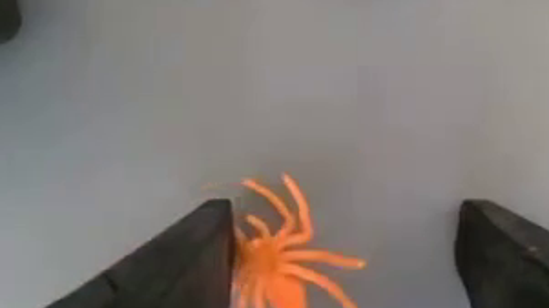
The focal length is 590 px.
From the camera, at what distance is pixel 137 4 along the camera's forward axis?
0.352 ft

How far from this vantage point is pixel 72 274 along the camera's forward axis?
0.360ft

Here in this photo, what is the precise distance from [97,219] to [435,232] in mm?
60

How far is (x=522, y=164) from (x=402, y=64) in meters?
0.027

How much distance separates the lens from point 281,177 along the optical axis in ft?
0.342

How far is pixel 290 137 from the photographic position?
0.341 feet

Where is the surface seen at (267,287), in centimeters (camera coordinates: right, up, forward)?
(-0.1, -2.3, 10.4)

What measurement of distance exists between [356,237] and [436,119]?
0.97 inches

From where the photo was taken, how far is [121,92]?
108 millimetres

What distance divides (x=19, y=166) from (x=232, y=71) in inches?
1.69

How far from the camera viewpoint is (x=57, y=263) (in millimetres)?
110

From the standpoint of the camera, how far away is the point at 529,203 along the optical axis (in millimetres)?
99

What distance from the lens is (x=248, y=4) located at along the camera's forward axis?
105 mm

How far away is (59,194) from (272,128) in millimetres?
41

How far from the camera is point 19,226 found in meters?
0.110

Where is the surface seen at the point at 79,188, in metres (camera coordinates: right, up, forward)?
(-0.035, -0.006, 0.108)

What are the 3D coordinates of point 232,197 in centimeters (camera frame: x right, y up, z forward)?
(-0.7, -0.8, 10.5)
